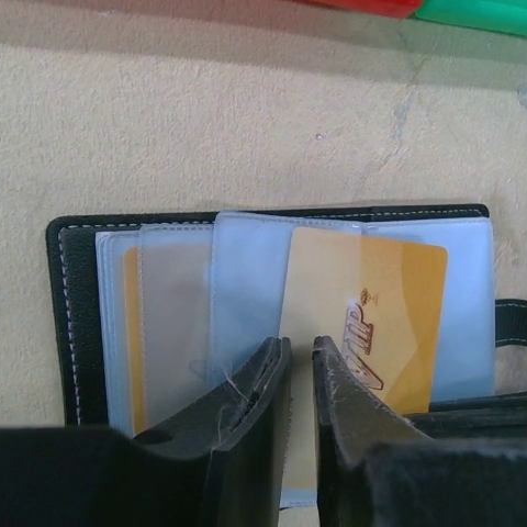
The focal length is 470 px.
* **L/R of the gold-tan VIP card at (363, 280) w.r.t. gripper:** right
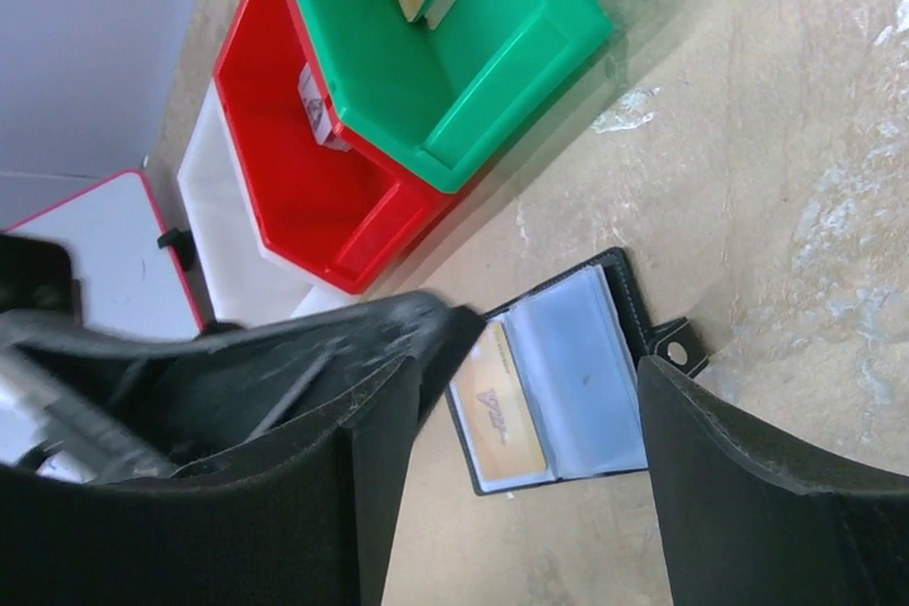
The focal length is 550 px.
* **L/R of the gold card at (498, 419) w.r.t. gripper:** left
